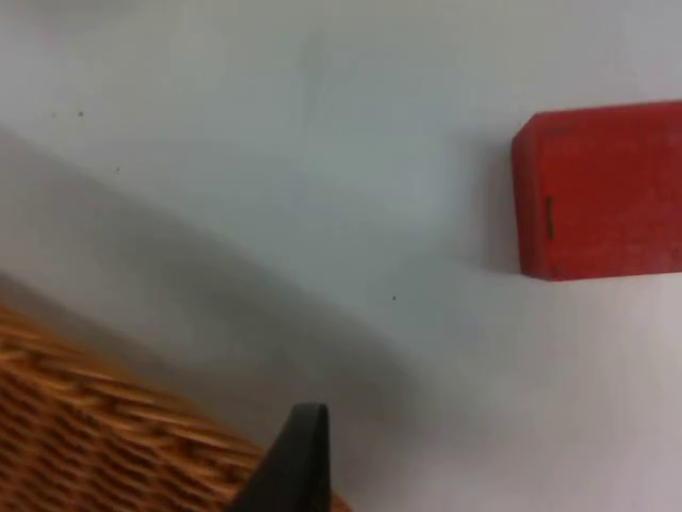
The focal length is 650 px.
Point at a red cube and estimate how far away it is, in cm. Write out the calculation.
Position in the image: (599, 193)
Edge pixels: (594, 107), (607, 277)
Size in pixels = sqrt((607 - 594)^2 + (277 - 107)^2) = 170 px
Physical size: about 4.7 cm
Distance from the camera = focal length * physical size / size in pixels = 650 * 4.7 / 170 = 18.0 cm
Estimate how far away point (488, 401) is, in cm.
23.4
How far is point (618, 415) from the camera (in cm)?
22.8
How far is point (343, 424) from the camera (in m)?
0.24
